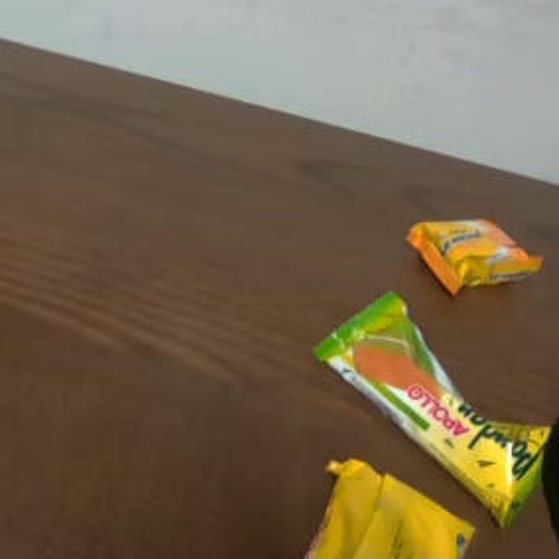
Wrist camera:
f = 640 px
* **object length the yellow packet seen at (473, 256):** 72 millimetres.
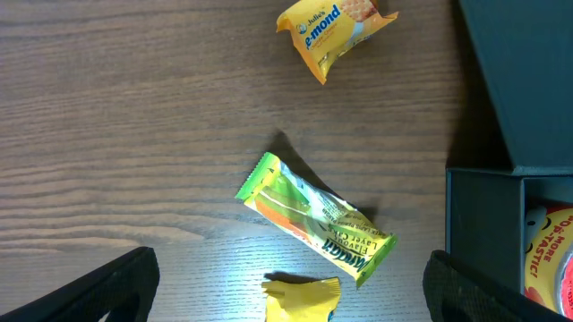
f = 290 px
* **object length the green packet seen at (309, 213):** 116 millimetres.
